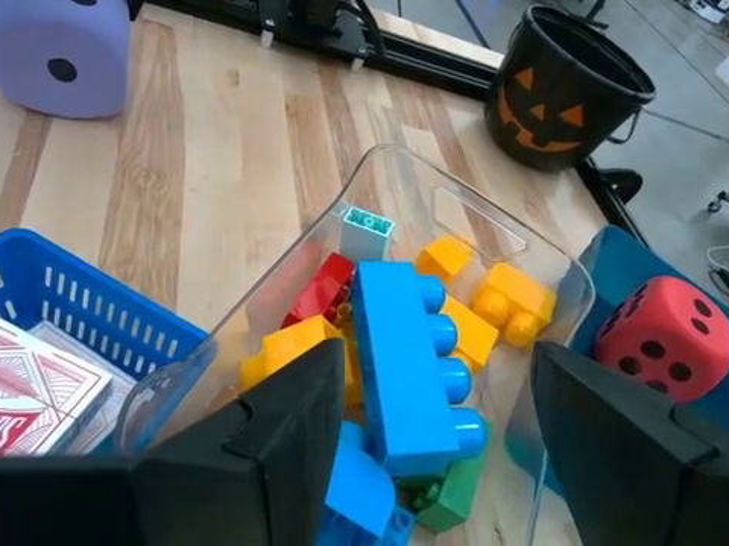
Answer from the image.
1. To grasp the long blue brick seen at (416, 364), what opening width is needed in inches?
It measures about 2.3 in.
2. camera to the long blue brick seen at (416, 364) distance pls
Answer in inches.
Roughly 10.7 in.
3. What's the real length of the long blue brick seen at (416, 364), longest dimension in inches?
I'd say 5.1 in.
